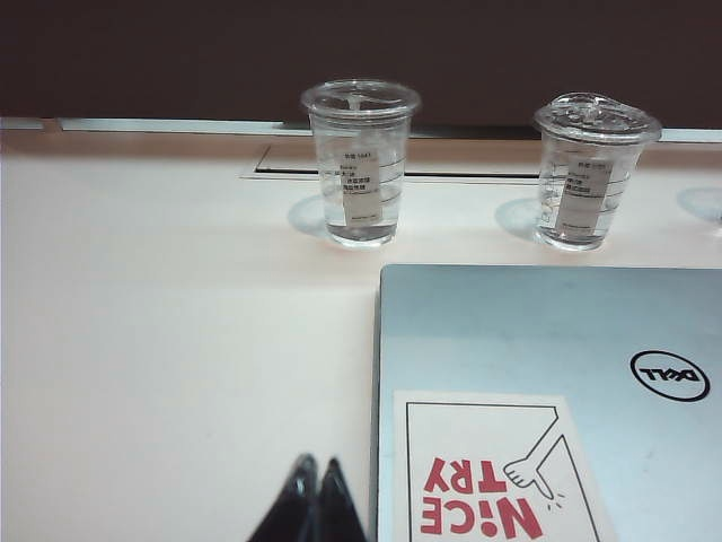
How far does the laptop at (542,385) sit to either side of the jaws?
Right: 10.2 cm.
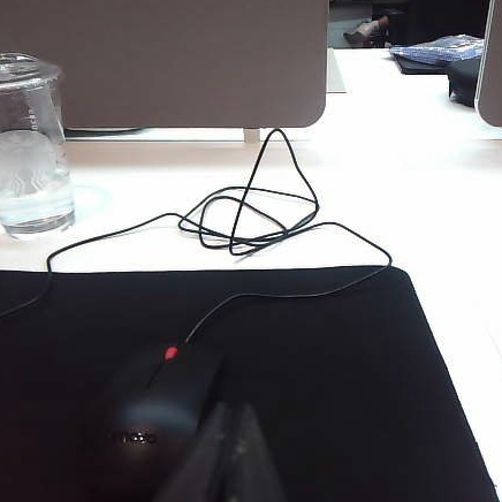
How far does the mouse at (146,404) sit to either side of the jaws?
Left: 6.4 cm.
